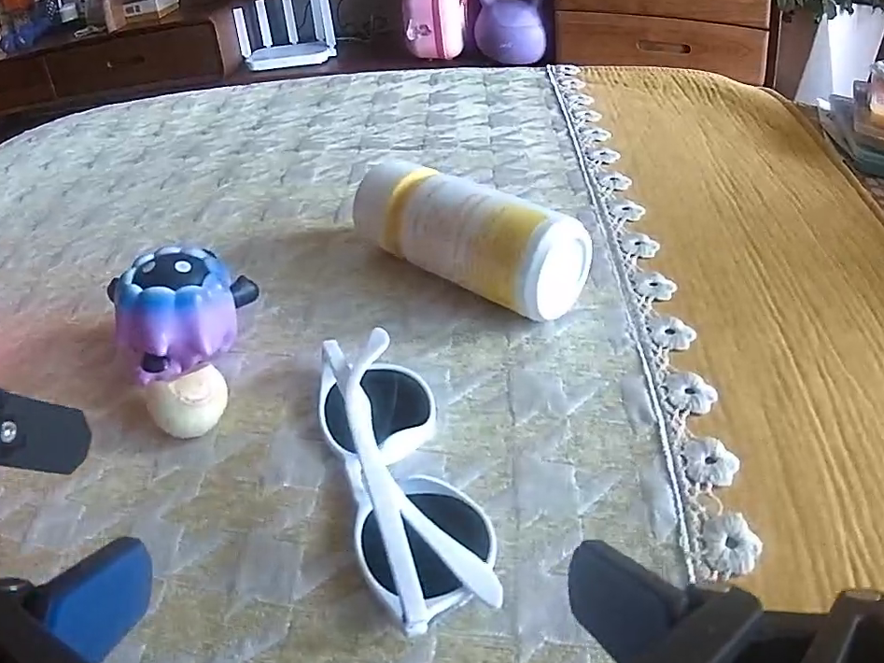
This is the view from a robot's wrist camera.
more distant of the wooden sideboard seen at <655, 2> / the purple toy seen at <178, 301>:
wooden sideboard
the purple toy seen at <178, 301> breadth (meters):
0.054
